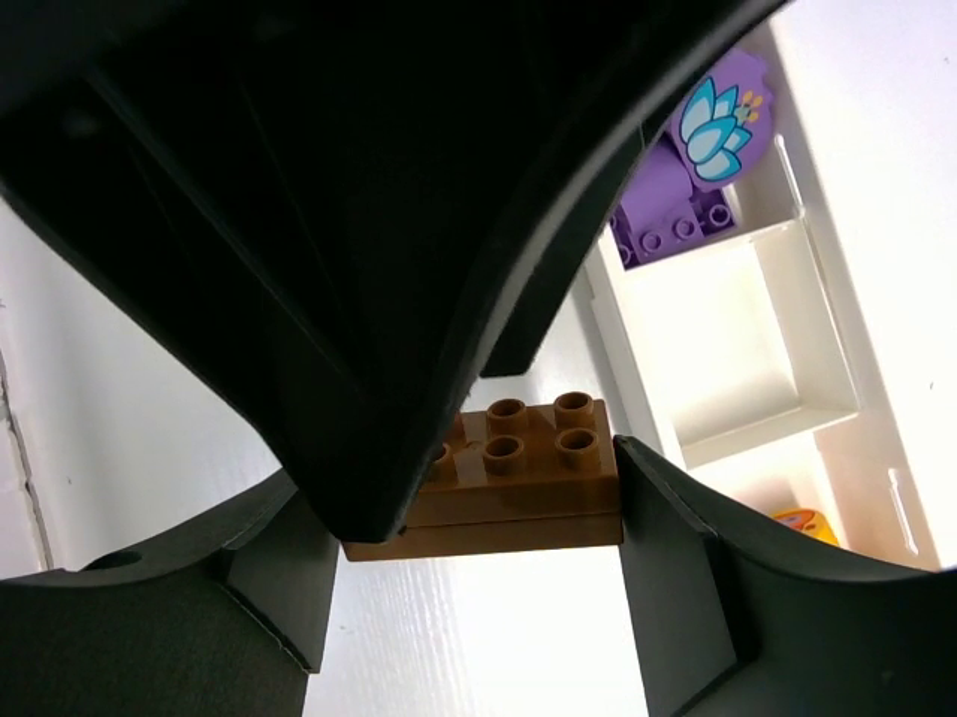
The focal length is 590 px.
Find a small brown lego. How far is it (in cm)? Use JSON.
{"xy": [524, 477], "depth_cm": 12.2}
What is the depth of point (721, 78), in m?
0.215
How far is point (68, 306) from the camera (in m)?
0.269
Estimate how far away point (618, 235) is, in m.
0.265
